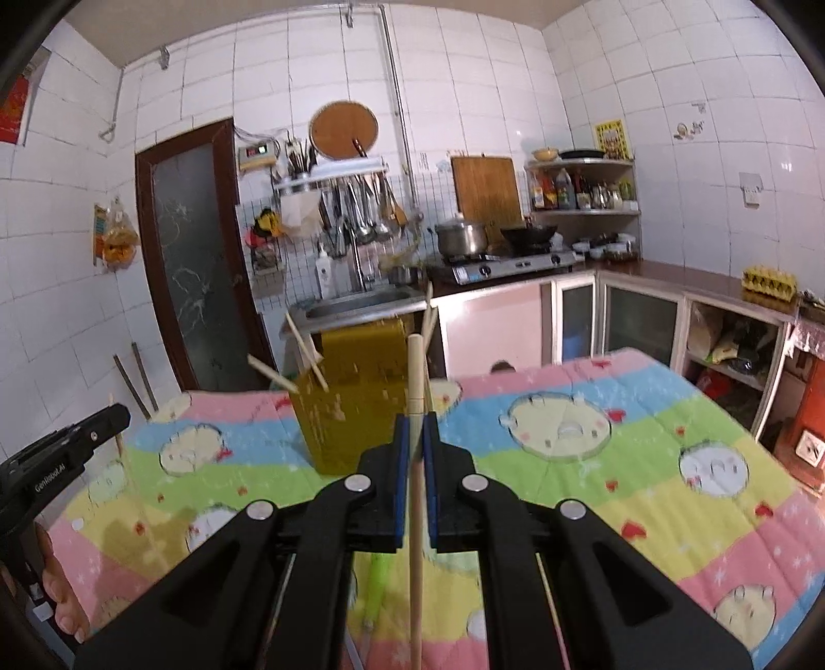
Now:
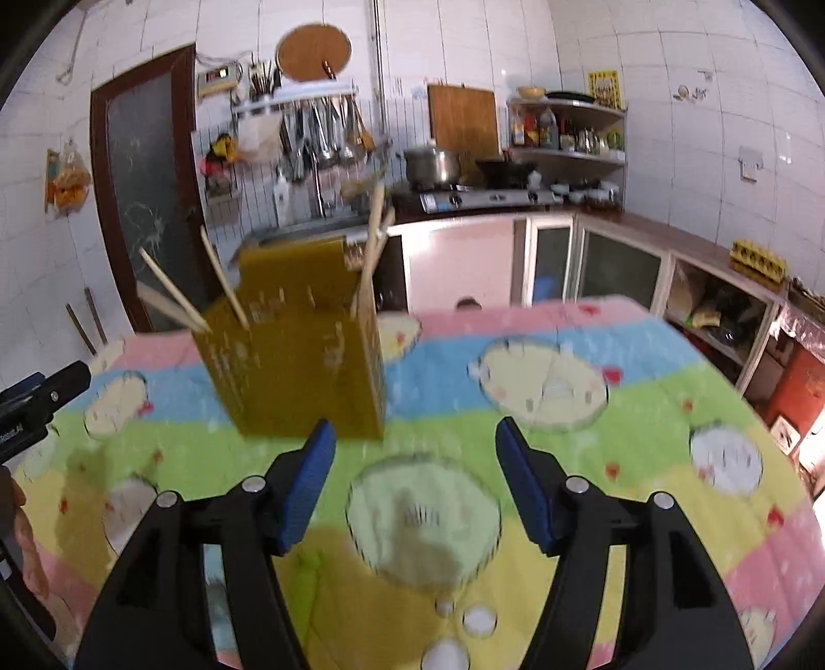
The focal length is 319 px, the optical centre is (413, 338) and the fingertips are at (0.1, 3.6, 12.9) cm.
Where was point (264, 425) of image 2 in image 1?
[339, 468]
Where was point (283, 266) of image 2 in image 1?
[355, 346]
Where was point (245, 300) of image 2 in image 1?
[325, 372]
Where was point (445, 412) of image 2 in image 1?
[483, 452]
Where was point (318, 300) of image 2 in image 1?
[384, 371]
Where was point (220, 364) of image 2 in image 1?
[308, 419]
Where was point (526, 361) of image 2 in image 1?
[546, 410]
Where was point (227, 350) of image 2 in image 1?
[312, 408]
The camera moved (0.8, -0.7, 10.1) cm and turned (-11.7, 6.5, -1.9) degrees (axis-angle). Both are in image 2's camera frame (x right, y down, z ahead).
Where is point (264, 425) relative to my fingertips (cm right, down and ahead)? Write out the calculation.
Same point in image 1: (339, 468)
Lens distortion: too large to triangulate
Depth: about 27.3 cm
Right of the camera: about -14.3 cm
Down from the camera: about 8.4 cm
From the fingertips = (right, down, depth) - fingertips = (-14.3, 8.4, 27.3) - (0.1, 3.6, 12.9) = (-14.4, 4.8, 14.4) cm
Would closing now pinch that exact spot? no
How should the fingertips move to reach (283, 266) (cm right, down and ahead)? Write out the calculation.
Same point in image 1: (355, 346)
Lens distortion: too large to triangulate
Depth: about 26.9 cm
Right of the camera: about -11.9 cm
Down from the camera: about -6.6 cm
From the fingertips = (right, down, depth) - fingertips = (-11.9, -6.6, 26.9) - (0.1, 3.6, 12.9) = (-12.0, -10.2, 14.0) cm
Would closing now pinch that exact spot? no
